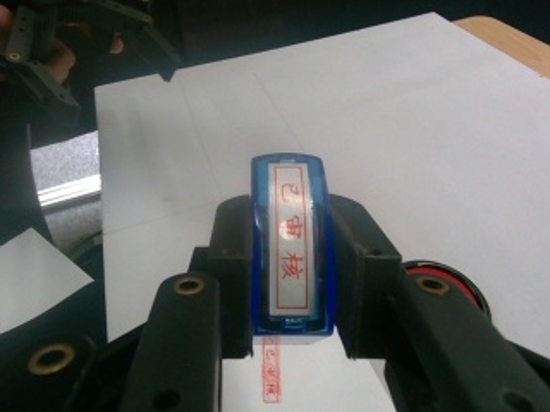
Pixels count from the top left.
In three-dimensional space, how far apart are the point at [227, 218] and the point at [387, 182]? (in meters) 0.27m
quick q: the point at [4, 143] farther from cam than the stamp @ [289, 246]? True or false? true
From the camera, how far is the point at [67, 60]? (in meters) 0.30m
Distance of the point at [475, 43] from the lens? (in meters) 0.49m
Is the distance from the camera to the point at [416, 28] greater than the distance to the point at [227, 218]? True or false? true
